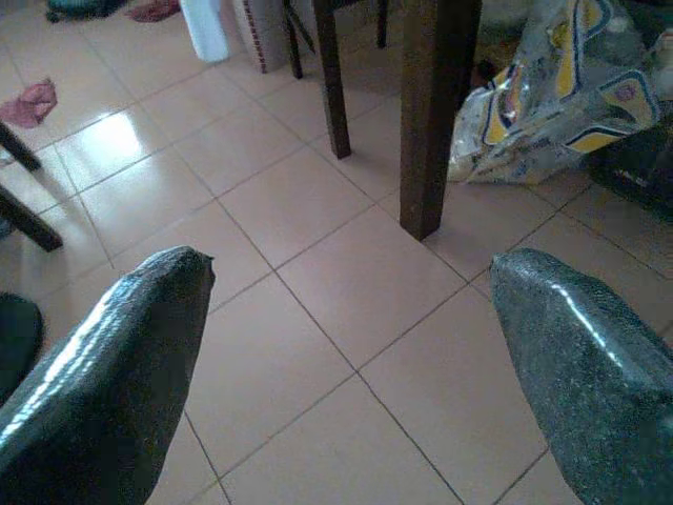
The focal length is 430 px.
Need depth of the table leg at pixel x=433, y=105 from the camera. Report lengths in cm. 66 cm
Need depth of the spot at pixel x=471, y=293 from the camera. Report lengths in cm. 85 cm
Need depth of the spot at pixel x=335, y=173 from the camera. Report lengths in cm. 107 cm
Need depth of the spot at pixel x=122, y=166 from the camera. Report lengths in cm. 117 cm
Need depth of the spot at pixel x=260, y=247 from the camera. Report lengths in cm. 97 cm
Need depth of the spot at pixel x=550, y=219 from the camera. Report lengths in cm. 93 cm
